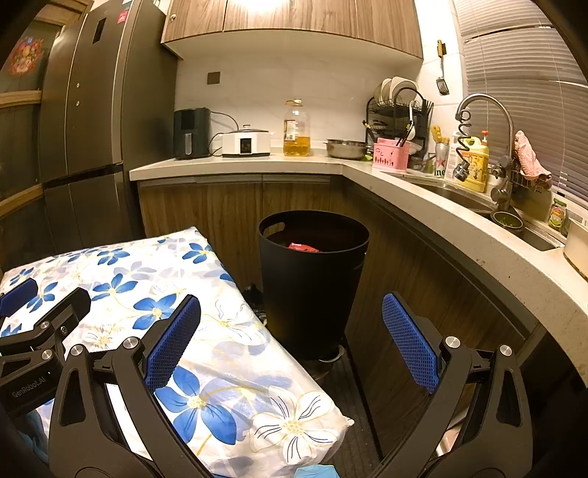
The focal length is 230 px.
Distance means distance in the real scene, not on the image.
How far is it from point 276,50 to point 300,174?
96.9 centimetres

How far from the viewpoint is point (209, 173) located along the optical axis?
87.1cm

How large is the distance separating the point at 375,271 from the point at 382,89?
1065 millimetres

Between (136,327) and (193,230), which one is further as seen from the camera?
(193,230)

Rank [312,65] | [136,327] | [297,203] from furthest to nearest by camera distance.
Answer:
[312,65] → [297,203] → [136,327]

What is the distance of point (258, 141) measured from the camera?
1078 mm

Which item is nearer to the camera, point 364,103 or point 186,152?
point 186,152

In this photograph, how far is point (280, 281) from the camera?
39.4cm

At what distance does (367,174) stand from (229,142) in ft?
2.53

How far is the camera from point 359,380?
27.94 inches

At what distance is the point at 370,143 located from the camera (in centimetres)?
140.4

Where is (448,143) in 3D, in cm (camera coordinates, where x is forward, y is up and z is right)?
(82.2, 44.0, 76.1)

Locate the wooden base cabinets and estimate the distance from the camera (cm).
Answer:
(228, 210), 95.8 cm

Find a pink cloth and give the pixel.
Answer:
(529, 154)

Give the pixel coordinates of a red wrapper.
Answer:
(303,246)

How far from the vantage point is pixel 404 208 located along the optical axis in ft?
1.47

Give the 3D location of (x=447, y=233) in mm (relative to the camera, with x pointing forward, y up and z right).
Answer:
(308, 0, 260)

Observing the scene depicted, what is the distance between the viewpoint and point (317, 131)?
4.459ft

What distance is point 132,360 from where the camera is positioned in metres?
0.05

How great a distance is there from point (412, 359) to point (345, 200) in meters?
0.92
